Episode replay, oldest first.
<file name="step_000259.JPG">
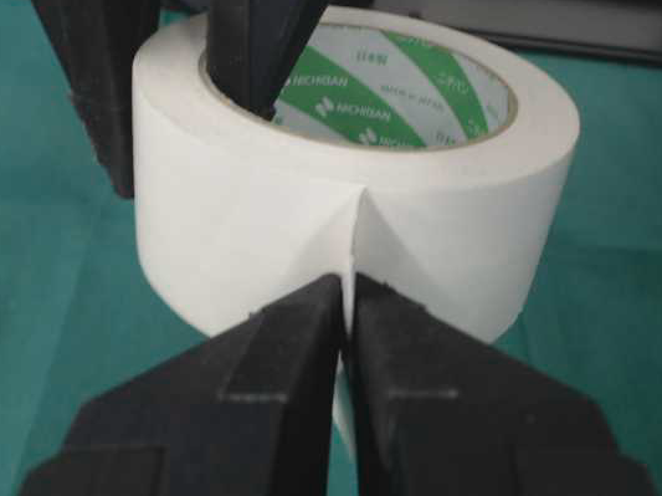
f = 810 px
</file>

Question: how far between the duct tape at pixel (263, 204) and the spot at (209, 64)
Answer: 0.048 meters

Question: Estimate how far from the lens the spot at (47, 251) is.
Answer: 0.443 meters

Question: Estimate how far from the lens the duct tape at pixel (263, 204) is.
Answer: 0.161 meters

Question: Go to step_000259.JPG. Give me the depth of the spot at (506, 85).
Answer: 0.211 meters

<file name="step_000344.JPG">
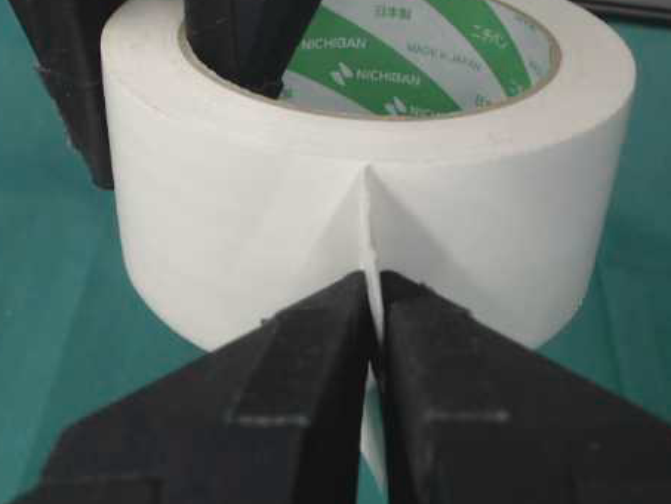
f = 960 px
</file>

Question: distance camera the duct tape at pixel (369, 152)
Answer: 0.158 meters

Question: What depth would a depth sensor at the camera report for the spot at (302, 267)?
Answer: 0.170 meters

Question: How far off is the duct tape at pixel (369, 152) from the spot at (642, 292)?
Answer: 0.341 meters

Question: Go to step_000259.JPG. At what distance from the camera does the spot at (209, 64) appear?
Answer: 0.191 meters

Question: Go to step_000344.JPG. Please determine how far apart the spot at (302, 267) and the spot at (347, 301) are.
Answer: 0.031 meters

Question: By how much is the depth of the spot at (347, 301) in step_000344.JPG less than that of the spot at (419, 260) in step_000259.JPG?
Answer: 0.026 meters

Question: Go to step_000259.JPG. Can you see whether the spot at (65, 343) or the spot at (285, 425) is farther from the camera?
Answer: the spot at (65, 343)

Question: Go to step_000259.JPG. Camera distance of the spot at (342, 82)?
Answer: 0.246 meters

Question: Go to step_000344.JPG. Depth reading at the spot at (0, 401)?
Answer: 0.387 meters

